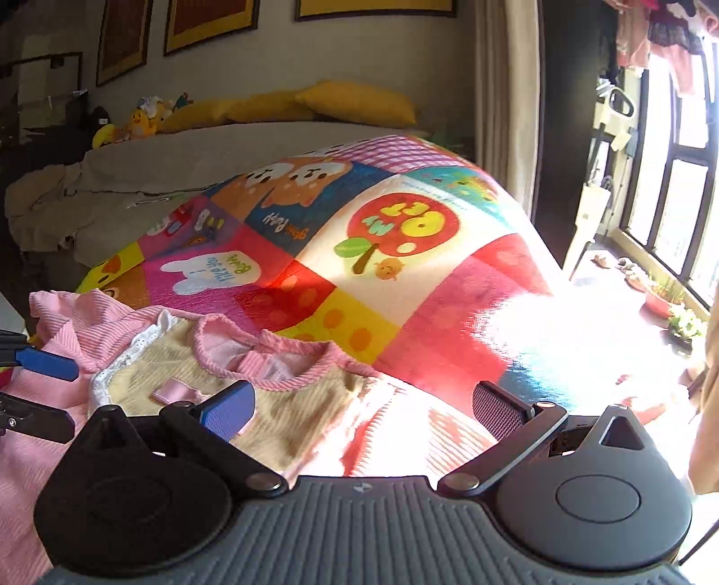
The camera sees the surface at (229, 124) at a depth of 1208 millimeters.
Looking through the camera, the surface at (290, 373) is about 267 millimeters away.
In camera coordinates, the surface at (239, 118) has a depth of 1200 millimeters.
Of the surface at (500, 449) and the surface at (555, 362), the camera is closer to the surface at (500, 449).
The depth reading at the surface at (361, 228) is 390 millimeters.
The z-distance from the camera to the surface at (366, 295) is 324 millimeters.
